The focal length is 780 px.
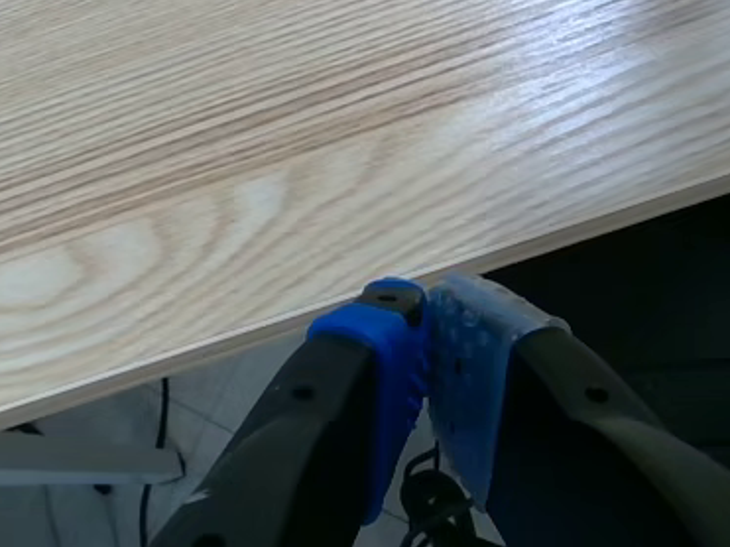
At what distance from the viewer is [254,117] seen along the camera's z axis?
189 millimetres

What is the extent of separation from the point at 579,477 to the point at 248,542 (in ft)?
0.123

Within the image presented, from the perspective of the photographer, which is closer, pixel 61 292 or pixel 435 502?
pixel 61 292

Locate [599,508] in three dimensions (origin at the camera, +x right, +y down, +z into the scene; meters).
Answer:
(0.024, 0.024, 0.080)

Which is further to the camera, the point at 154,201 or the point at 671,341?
the point at 671,341

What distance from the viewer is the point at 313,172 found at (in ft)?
0.603

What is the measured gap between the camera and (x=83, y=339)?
181 mm

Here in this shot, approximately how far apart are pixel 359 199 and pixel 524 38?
0.056 metres

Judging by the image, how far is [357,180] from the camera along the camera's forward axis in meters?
0.182

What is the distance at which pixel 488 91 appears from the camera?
0.183 metres

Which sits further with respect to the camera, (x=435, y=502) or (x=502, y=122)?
(x=435, y=502)

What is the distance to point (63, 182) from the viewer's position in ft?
0.629

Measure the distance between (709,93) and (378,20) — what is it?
3.14 inches

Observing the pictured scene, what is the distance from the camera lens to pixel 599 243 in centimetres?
39.4

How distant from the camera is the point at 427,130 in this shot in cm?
18.3

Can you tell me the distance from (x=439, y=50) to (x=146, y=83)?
7.4 cm

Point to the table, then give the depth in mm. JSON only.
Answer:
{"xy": [225, 50], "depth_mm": 195}

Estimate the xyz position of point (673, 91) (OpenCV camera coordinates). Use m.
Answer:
(0.071, -0.042, 0.177)
